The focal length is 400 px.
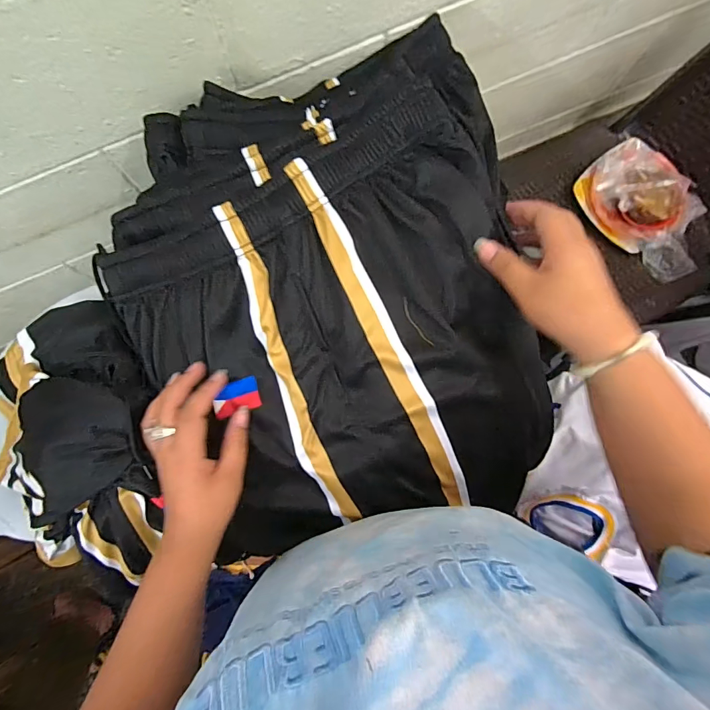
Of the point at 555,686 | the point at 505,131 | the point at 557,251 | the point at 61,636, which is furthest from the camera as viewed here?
the point at 61,636

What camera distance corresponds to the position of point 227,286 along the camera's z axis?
35.7 centimetres

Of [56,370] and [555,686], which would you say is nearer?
[555,686]

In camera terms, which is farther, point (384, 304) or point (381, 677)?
point (384, 304)

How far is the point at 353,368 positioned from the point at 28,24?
43.7 centimetres

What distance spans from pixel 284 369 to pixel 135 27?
1.242ft

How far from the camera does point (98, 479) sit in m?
0.397

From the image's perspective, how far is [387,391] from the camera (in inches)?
14.04

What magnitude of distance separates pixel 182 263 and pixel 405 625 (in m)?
0.331

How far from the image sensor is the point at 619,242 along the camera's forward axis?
899mm

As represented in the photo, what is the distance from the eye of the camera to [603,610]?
0.212 meters

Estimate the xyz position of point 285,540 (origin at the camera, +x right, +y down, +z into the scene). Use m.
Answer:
(-0.071, 0.186, 0.399)

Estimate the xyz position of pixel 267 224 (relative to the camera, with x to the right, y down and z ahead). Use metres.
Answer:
(-0.079, -0.117, 0.352)

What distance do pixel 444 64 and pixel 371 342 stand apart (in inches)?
13.12

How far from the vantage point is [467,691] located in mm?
171

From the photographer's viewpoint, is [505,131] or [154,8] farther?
[505,131]

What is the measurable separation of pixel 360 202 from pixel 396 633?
310 mm

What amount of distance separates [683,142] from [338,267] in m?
0.949

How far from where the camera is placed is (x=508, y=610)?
0.631 ft

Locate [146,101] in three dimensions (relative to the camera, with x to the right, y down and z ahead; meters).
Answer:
(-0.254, -0.308, 0.466)

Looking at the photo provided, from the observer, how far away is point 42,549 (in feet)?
1.577

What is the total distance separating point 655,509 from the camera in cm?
31.2

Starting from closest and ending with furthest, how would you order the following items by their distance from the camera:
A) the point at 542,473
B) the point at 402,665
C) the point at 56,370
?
the point at 402,665 → the point at 56,370 → the point at 542,473
